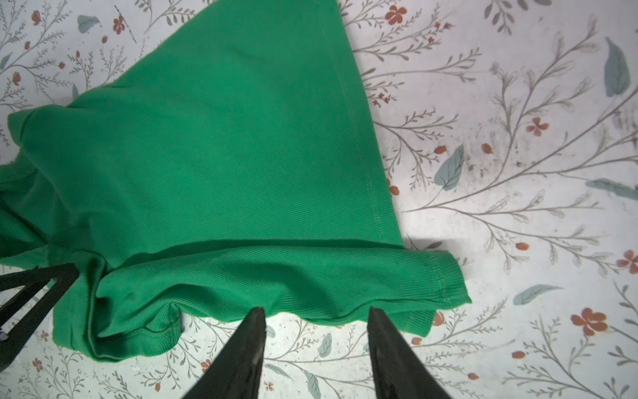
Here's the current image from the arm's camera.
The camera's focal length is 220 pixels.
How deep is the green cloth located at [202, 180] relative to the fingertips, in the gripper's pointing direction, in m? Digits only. 0.130
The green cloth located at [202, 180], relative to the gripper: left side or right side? left
